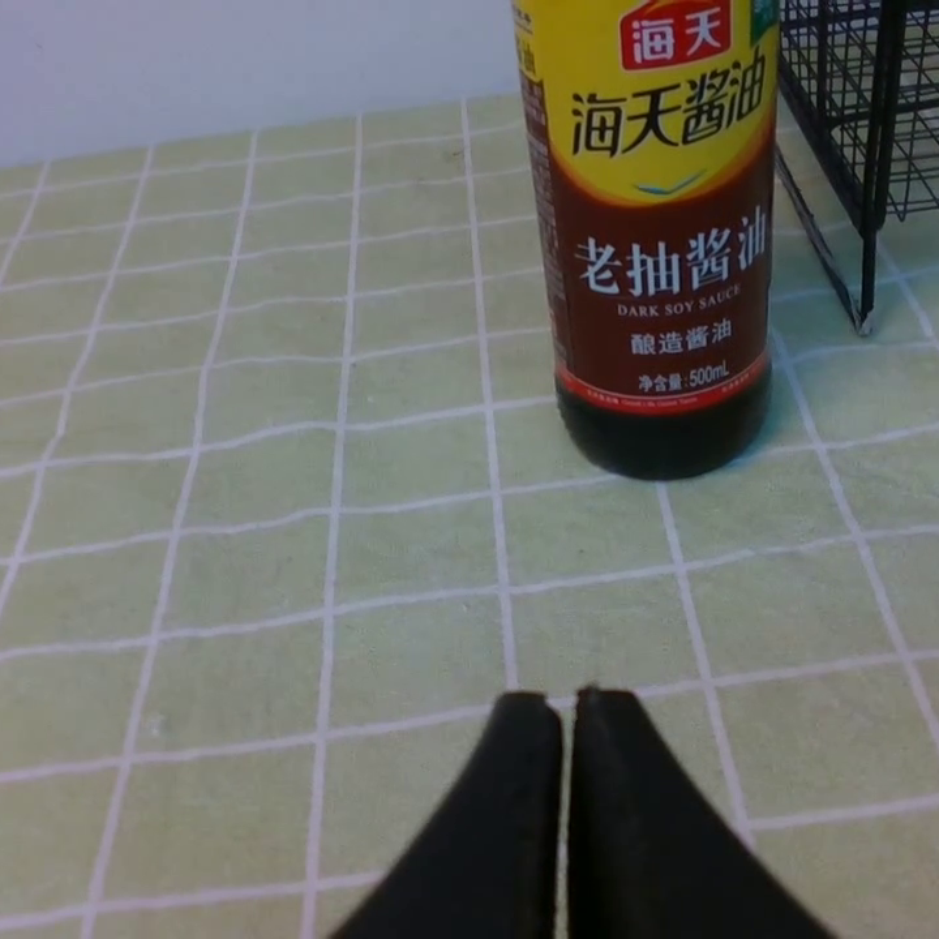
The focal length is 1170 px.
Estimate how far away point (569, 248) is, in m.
0.298
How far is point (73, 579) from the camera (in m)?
0.340
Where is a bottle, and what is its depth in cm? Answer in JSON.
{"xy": [647, 69], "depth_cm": 25.6}
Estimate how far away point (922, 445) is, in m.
0.340
